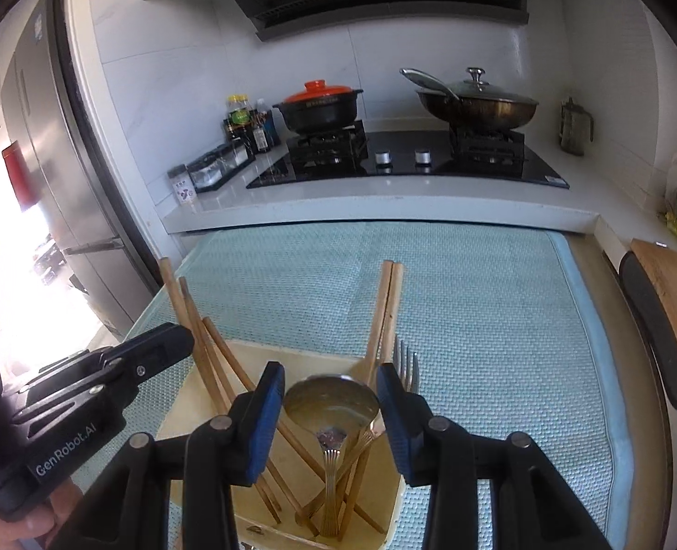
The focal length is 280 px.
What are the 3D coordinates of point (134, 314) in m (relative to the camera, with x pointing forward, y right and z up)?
(1.017, -0.908, -0.160)

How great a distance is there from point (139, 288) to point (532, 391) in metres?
1.095

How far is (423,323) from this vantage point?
33.3cm

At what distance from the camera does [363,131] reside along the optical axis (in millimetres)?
770

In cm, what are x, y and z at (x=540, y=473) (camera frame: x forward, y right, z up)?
(4.5, 5.3, -5.0)

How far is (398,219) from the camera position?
51.2 cm

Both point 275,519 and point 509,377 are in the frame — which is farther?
point 509,377

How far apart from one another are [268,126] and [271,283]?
0.763m

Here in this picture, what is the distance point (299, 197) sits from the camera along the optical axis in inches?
21.46

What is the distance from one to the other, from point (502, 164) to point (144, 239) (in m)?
0.918

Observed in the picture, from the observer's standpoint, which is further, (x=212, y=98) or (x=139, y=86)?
(x=212, y=98)

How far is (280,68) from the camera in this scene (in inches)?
32.60

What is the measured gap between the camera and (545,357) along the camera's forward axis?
256 mm

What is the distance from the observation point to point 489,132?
54.4 centimetres

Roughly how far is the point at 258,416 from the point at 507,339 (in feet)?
1.023

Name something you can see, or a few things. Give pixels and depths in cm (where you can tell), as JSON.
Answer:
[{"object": "teal mat", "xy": [472, 298], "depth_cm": 34.8}, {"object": "fork", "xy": [406, 360]}, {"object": "cream utensil holder", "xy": [194, 417], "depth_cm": 17.4}, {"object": "metal spoon", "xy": [333, 409], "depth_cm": 11.0}]

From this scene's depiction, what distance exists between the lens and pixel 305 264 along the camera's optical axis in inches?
18.25

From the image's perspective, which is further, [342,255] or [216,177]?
[216,177]
